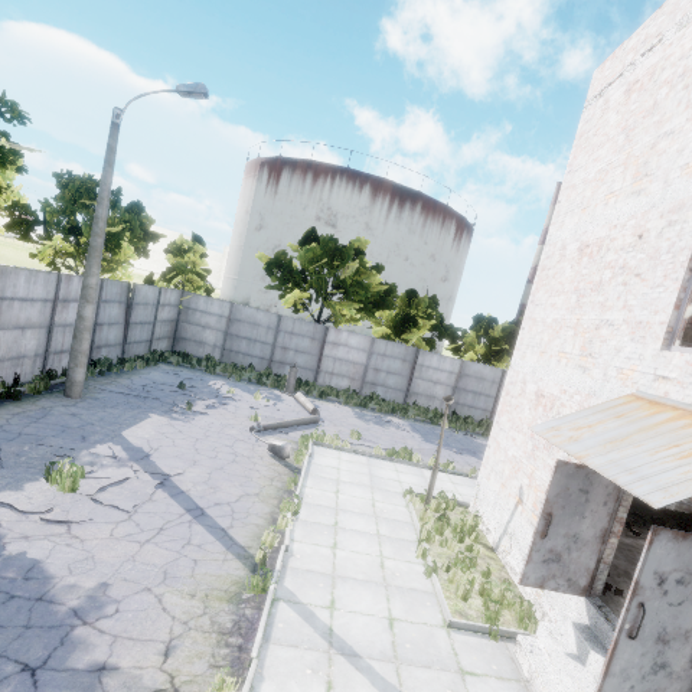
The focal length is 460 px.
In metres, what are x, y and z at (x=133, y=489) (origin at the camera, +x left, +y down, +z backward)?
(4.50, 3.12, -10.11)

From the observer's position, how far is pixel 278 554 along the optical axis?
8.70 m

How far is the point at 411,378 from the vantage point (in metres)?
28.9

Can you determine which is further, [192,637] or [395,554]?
[395,554]

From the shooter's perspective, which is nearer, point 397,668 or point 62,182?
point 397,668

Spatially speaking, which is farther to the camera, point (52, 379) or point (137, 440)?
point (52, 379)

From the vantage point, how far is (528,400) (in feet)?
36.3

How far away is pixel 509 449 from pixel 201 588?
7.83m

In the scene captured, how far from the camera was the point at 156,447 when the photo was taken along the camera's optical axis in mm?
12916

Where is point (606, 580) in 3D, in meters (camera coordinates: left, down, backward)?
(-4.79, 4.31, -7.70)

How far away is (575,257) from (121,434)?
41.9 feet

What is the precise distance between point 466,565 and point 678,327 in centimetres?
610

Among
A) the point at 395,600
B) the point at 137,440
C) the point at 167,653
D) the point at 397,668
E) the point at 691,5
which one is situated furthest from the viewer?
the point at 137,440

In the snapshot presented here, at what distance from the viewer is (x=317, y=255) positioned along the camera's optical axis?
2929 centimetres

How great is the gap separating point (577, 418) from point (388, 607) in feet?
14.9

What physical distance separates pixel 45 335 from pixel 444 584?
49.7ft

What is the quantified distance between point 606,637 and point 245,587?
571cm

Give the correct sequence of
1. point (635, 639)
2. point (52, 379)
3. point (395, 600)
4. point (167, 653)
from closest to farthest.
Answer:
point (635, 639) → point (167, 653) → point (395, 600) → point (52, 379)

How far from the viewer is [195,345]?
2890 centimetres

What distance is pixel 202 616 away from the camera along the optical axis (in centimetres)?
663

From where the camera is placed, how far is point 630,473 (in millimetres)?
4706

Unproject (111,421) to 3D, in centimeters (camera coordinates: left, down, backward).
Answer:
(687, 233, -1425)

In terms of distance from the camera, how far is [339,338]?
28.8 m
